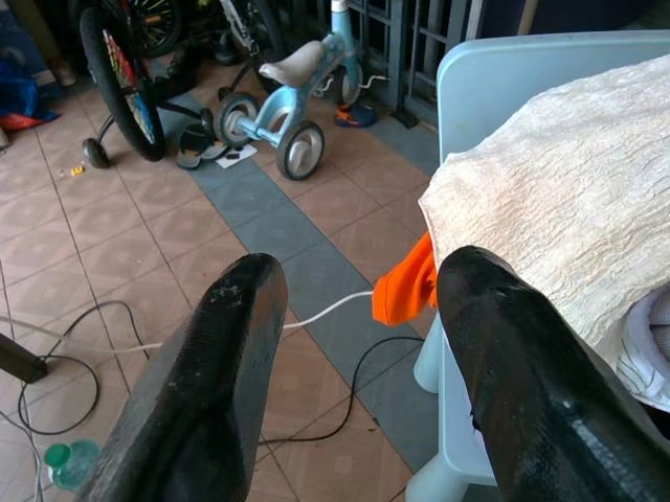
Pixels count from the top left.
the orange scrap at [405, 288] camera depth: 38 cm.
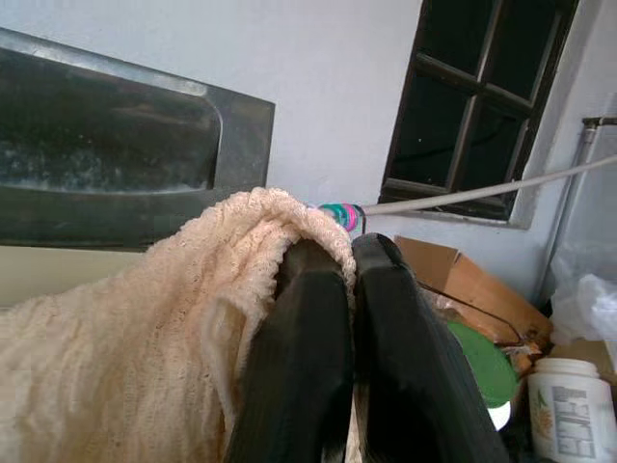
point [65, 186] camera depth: 39 cm.
